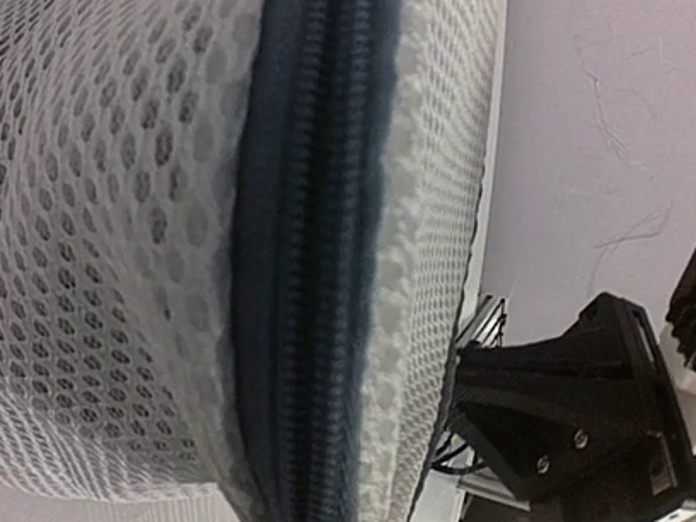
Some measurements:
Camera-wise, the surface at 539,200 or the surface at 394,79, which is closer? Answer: surface at 394,79
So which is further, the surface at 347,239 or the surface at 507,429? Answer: surface at 507,429
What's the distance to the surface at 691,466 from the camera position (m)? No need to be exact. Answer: 0.18
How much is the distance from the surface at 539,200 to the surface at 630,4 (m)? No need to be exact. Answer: 0.27
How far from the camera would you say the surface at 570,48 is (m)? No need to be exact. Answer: 0.64
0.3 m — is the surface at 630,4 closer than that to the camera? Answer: no
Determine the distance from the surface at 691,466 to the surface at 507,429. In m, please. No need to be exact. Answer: 0.07
